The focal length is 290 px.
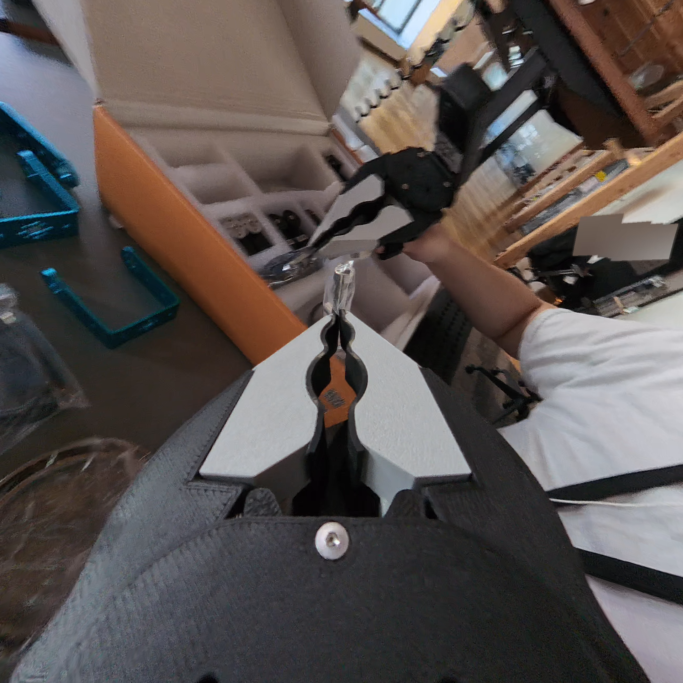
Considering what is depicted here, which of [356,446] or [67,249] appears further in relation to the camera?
[67,249]

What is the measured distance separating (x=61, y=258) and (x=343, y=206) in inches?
9.08

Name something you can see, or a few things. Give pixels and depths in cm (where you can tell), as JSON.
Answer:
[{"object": "clear plastic bag", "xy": [339, 284]}, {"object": "shiny packet", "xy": [292, 264], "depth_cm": 24.9}]

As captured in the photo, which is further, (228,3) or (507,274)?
(507,274)

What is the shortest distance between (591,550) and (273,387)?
0.908 ft

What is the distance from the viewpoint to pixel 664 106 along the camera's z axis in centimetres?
452.3

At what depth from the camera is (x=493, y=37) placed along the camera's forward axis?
3.270 ft

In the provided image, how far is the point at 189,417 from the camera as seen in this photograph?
0.722 ft

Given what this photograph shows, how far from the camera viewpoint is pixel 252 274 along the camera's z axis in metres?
0.206

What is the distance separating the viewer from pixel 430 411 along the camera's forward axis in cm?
8.0

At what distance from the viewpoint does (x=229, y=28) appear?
0.305 metres

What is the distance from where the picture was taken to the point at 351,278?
14.2 cm

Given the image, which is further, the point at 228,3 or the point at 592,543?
the point at 228,3

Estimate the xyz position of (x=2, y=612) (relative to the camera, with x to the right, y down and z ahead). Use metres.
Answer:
(-0.154, 0.123, 0.130)

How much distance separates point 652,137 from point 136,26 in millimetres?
1134

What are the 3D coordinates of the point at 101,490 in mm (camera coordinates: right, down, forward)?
(-140, 86, 166)

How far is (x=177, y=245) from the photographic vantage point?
229mm

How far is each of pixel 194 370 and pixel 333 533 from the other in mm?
221
